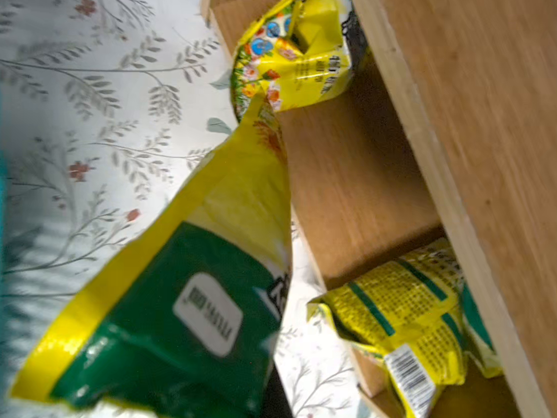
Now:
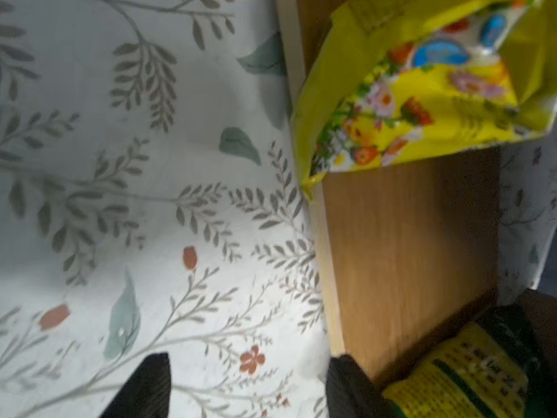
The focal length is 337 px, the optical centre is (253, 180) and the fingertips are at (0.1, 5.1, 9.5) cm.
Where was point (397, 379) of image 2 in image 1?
[363, 273]
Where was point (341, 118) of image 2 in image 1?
[240, 88]
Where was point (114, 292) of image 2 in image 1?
[159, 205]
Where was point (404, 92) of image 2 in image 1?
[264, 68]
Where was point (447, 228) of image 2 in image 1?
[386, 162]
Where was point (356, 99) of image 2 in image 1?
[241, 77]
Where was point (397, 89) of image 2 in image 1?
[259, 67]
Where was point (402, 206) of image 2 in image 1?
[335, 147]
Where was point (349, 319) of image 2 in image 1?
[307, 223]
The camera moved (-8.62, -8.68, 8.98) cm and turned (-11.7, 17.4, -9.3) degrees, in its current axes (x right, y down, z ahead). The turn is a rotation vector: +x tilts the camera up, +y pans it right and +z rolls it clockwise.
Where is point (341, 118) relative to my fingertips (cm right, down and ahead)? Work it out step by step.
Same point in image 1: (240, 88)
Lens distortion: small
With the camera's turn undone = (240, 88) rotated by (11.7, -17.4, 9.3) degrees = (151, -10)
Shift in x = 151 − 341 = -190 px
Pixels from centre = 151 − 253 = -102 px
Depth = (focal length × move right − pixels from centre × move ahead) ÷ shift = (337 × (-8.62) − (-102) × 8.98) ÷ (-190) = (-2904.94 − (-915.96)) ÷ (-190) = -1988.98 ÷ (-190) = 10.5 cm
Right of the camera = (x − centre x) × depth ÷ focal length = (341 − 253) × 10.5 ÷ 337 = 2.7 cm
Down from the camera = (y − centre y) × depth ÷ focal length = (118 − 180) × 10.5 ÷ 337 = -1.9 cm
From the fingertips = (right, down, depth) − fingertips = (2.7, -1.9, 10.5) − (0.1, 5.1, 9.5) = (2.6, -7.0, 1.0) cm
Between the fingers? no
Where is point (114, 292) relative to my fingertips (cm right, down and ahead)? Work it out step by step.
Same point in image 1: (159, 205)
Lens distortion: small
With the camera's turn undone = (159, 205) rotated by (11.7, -17.4, 9.3) degrees = (35, 107)
Shift in y = 107 − 292 = -185 px
Pixels from centre = 107 − 180 = -73 px
Depth = (focal length × move down − pixels from centre × move ahead) ÷ shift = (337 × (-8.68) − (-73) × 8.98) ÷ (-185) = (-2925.16 − (-655.54)) ÷ (-185) = -2269.62 ÷ (-185) = 12.3 cm
Right of the camera ≈ -5.1 cm
Down from the camera ≈ 3.8 cm
From the fingertips = (right, down, depth) − fingertips = (-5.1, 3.8, 12.3) − (0.1, 5.1, 9.5) = (-5.2, -1.3, 2.8) cm
Between the fingers? no
